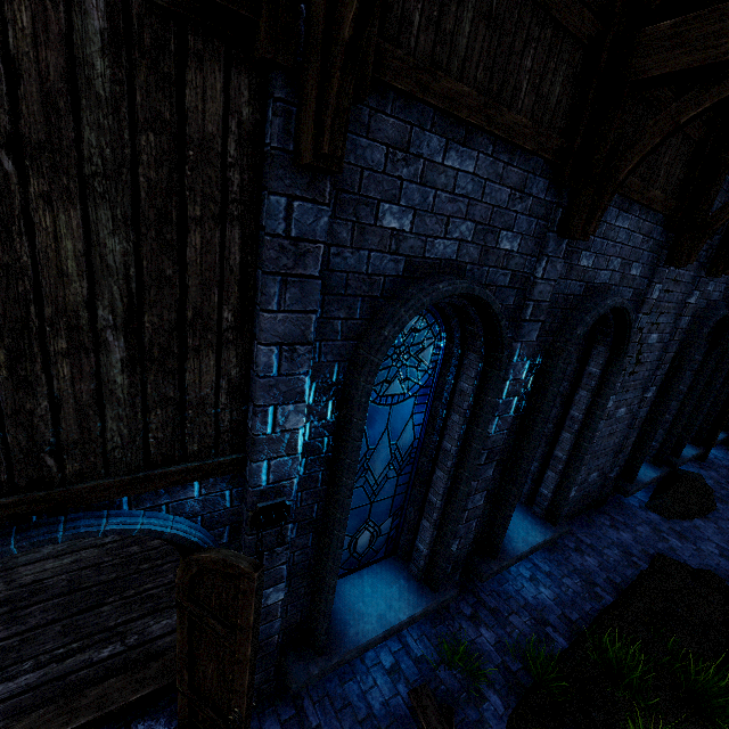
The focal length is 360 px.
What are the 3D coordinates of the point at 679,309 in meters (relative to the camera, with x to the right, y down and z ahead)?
(5.86, -1.03, 6.78)

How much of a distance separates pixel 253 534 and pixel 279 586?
809mm

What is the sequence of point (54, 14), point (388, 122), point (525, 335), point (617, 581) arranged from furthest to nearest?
point (617, 581), point (525, 335), point (388, 122), point (54, 14)

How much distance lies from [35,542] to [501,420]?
14.7 feet

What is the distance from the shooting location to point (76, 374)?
84.0 inches

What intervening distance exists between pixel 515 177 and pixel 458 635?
5750 mm

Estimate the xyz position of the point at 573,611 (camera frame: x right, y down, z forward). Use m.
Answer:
(3.28, 3.87, 5.72)

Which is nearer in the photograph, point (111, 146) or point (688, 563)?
point (111, 146)

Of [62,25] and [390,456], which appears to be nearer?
[62,25]

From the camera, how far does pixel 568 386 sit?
20.1 feet

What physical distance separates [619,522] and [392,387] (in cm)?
734

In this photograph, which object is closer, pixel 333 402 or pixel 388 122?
pixel 388 122

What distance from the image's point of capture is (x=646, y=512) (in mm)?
8539

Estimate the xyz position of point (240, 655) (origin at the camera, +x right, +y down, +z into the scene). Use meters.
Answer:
(-0.96, 2.26, 2.83)

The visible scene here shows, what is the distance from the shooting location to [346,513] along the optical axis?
3346 mm

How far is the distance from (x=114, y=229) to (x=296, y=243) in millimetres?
1012

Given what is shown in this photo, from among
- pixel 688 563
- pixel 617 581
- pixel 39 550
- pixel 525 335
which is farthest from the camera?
pixel 688 563

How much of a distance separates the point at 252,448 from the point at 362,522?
2.40m

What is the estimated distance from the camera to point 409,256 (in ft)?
9.95

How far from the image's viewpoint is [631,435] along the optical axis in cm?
775

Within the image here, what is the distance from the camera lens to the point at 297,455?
3.06 m

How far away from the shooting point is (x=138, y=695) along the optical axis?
12.6ft

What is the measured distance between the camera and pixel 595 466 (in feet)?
24.3
